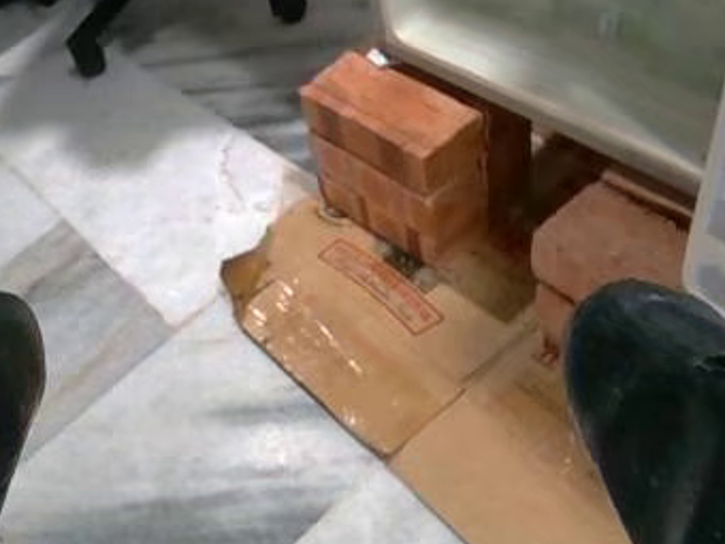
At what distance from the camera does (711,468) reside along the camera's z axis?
77 mm

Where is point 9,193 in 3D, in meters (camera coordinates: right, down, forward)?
(-0.566, -0.127, 1.326)

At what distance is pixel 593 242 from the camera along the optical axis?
2.763ft

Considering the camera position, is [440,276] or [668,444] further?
[440,276]

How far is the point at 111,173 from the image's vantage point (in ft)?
4.30

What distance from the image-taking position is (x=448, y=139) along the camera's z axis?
958 mm

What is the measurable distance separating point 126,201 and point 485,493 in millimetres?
690

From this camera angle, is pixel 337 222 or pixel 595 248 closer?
pixel 595 248

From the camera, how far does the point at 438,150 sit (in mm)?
955

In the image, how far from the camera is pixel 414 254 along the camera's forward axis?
3.580ft

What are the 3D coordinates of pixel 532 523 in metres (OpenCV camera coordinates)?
(0.165, 0.249, 0.869)

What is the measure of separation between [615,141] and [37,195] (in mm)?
875

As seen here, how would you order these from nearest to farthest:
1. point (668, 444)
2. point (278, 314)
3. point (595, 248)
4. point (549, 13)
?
1. point (668, 444)
2. point (595, 248)
3. point (549, 13)
4. point (278, 314)

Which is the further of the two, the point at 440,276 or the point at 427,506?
the point at 440,276

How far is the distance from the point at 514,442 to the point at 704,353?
86.8 cm

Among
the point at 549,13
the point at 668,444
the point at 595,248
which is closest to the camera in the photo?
the point at 668,444

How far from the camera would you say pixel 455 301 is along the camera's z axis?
1050 millimetres

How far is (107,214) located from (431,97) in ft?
1.75

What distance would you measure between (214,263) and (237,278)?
0.06 m

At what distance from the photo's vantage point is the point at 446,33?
98.8 centimetres

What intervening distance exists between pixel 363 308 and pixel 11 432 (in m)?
0.97

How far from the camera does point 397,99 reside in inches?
39.64

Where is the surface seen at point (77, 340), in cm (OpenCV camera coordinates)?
(-37.9, 9.1, 111.0)
